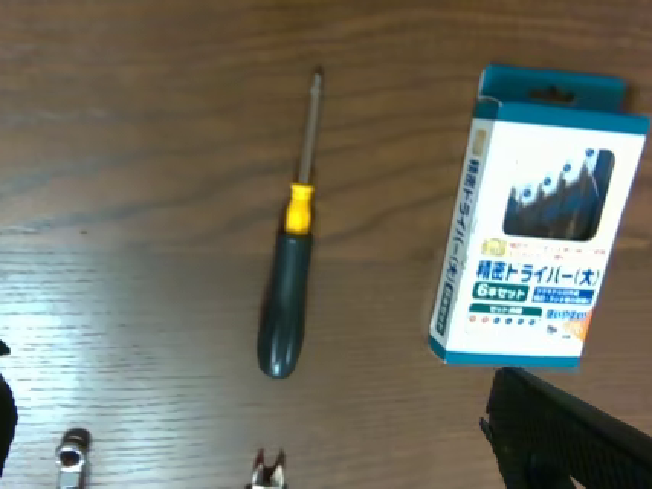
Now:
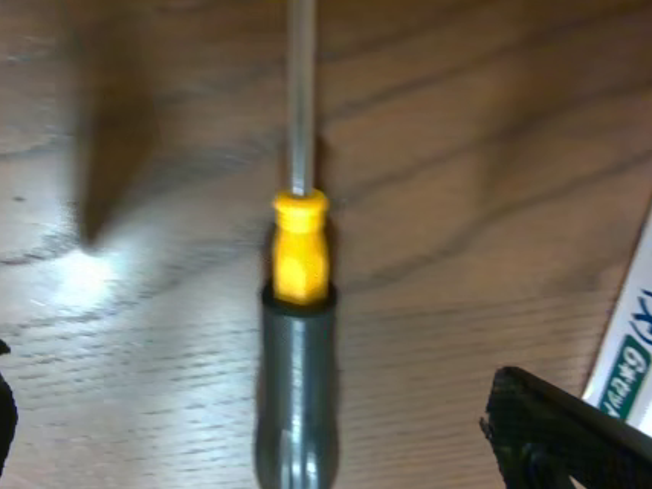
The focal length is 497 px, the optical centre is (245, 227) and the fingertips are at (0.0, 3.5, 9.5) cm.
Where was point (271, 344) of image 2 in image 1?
[280, 255]
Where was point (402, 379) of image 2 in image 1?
[338, 303]
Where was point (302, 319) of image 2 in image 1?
[298, 240]
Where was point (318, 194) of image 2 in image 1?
[310, 185]
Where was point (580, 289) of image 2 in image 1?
[426, 259]
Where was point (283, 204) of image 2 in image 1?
[295, 185]
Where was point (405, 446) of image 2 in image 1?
[337, 346]
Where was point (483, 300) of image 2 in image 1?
[381, 259]
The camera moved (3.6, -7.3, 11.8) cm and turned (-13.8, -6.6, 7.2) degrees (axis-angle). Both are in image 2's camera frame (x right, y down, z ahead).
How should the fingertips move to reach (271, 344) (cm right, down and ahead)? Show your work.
In image 1: (280, 255)
Lens distortion: small
Corrected for the turn = (280, 255) rotated by (13.8, 6.6, -7.2) degrees = (335, 125)
Disparity in y = 125 - 344 = -219 px
Pixels from centre = 125 - 227 = -102 px
Depth = (focal length × move down - pixels from centre × move ahead) / disparity = (497 × (-7.3) - (-102) × 11.8) / (-219) = (-3628.1 - (-1203.6)) / (-219) = -2424.5 / (-219) = 11.1 cm
Right of the camera = (x - centre x) × depth / focal length = (271 - 245) × 11.1 / 497 = 0.6 cm
Down from the camera = (y - centre y) × depth / focal length = (344 - 227) × 11.1 / 497 = 2.6 cm
From the fingertips = (right, down, depth) - fingertips = (0.6, 2.6, 11.1) - (0.0, 3.5, 9.5) = (0.6, -0.9, 1.6) cm
Would closing now pinch that exact spot? no
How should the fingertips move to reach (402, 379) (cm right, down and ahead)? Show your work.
In image 1: (338, 303)
Lens distortion: small
Corrected for the turn = (338, 303) rotated by (13.8, 6.6, -7.2) degrees = (400, 167)
Disparity in y = 167 - 379 = -212 px
Pixels from centre = 167 - 227 = -60 px
Depth = (focal length × move down - pixels from centre × move ahead) / disparity = (497 × (-7.3) - (-60) × 11.8) / (-212) = (-3628.1 - (-708)) / (-212) = -2920.1 / (-212) = 13.8 cm
Right of the camera = (x - centre x) × depth / focal length = (402 - 245) × 13.8 / 497 = 4.4 cm
Down from the camera = (y - centre y) × depth / focal length = (379 - 227) × 13.8 / 497 = 4.2 cm
From the fingertips = (right, down, depth) - fingertips = (4.4, 4.2, 13.8) - (0.0, 3.5, 9.5) = (4.4, 0.7, 4.3) cm
Would closing now pinch that exact spot? no
